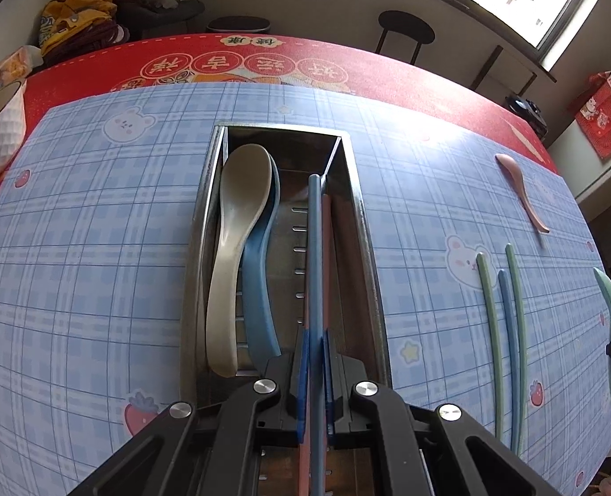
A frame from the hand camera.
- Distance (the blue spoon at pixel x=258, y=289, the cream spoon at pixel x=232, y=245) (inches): 1.1
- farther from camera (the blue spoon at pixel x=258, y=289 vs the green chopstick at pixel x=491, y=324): green chopstick
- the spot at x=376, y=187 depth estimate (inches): 8.8
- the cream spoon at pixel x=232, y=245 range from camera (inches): 5.8
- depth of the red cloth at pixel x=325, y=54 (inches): 14.0
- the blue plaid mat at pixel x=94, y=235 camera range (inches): 6.1
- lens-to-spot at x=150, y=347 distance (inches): 5.2
